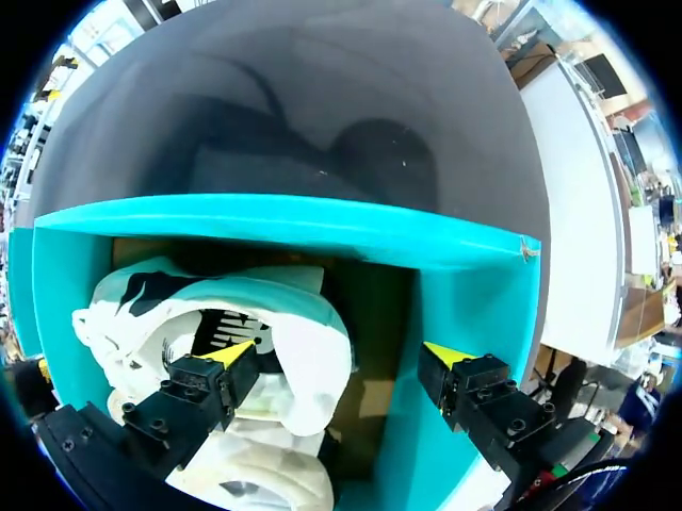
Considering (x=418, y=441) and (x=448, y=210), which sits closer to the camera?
(x=418, y=441)

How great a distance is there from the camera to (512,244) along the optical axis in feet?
0.209

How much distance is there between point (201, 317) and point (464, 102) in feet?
1.204

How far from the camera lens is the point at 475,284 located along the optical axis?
10.1 centimetres

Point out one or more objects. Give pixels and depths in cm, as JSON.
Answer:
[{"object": "shoebox", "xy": [321, 224], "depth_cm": 6.0}, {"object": "shoe", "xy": [304, 367], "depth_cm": 7.9}]

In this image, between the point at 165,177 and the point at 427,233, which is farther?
the point at 165,177

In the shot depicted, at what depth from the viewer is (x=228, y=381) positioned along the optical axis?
0.233 feet

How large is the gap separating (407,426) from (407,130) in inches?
11.27

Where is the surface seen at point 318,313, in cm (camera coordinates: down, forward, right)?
(2.5, 10.6, -1.0)

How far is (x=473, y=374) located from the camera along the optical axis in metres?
0.060

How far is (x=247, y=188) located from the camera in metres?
0.196

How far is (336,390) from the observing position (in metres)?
0.086

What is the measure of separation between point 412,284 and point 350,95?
0.213 meters

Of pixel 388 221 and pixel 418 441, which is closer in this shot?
pixel 388 221

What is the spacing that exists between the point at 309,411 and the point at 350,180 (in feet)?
0.611

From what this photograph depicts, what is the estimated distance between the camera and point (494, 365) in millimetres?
63

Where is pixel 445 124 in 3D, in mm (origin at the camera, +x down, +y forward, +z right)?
(-161, 209, 126)

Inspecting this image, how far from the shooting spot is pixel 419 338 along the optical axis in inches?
6.45
